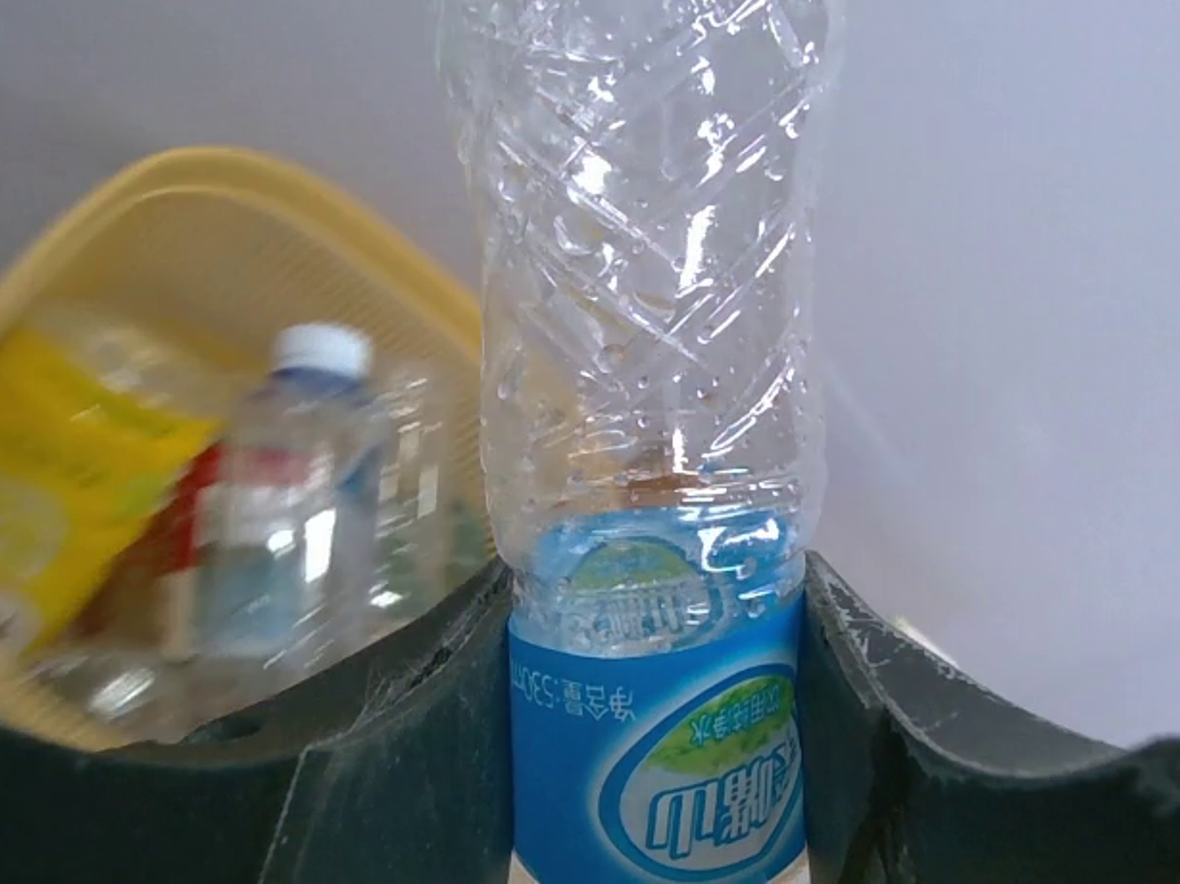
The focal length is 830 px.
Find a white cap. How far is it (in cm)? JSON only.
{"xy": [325, 346], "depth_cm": 30.9}
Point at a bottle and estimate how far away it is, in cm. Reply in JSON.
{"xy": [291, 498], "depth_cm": 29.2}
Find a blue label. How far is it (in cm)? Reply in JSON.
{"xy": [658, 758], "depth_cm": 10.4}
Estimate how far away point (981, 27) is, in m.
0.388
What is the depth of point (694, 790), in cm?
10.5
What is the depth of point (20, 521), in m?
0.257
